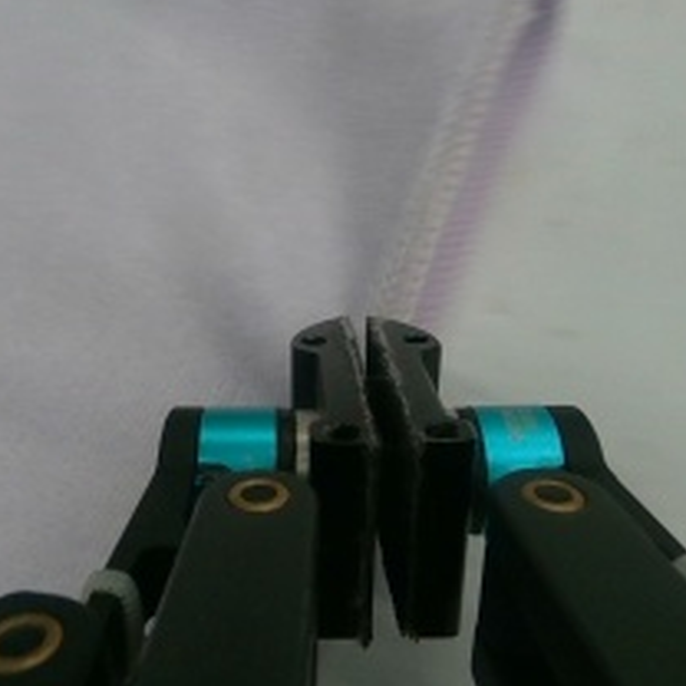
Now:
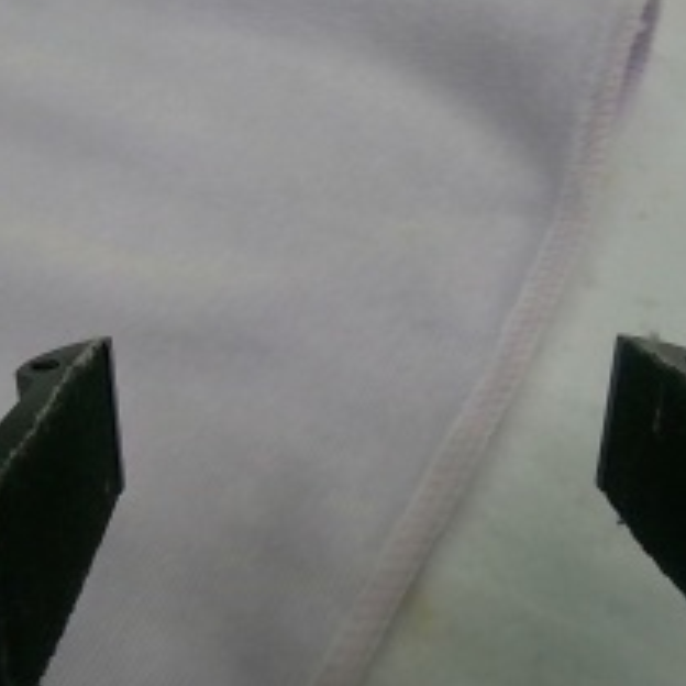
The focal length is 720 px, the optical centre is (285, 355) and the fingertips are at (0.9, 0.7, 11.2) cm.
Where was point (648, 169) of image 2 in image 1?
[562, 165]
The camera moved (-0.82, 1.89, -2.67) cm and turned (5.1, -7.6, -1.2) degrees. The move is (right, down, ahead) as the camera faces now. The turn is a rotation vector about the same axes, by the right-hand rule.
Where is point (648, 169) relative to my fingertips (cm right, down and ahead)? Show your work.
In image 1: (562, 165)
Lens distortion: small
Without the rotation = (562, 165) rotated by (-5.1, 7.6, 1.2) degrees = (675, 230)
Disparity in y = 230 − 169 = 61 px
Pixels from centre = 230 − 355 = -125 px
Depth = (focal length × move down − pixels from centre × move ahead) / disparity = (720 × 1.89 − (-125) × (-2.67)) / 61 = (1360.8 − 333.75) / 61 = 1027.05 / 61 = 16.8 cm
Right of the camera = (x − centre x) × depth / focal length = (648 − 285) × 16.8 / 720 = 8.5 cm
Down from the camera = (y − centre y) × depth / focal length = (169 − 355) × 16.8 / 720 = -4.3 cm
From the fingertips = (right, down, depth) − fingertips = (8.5, -4.3, 16.8) − (0.9, 0.7, 11.2) = (7.6, -5.0, 5.6) cm
Between the fingers? no
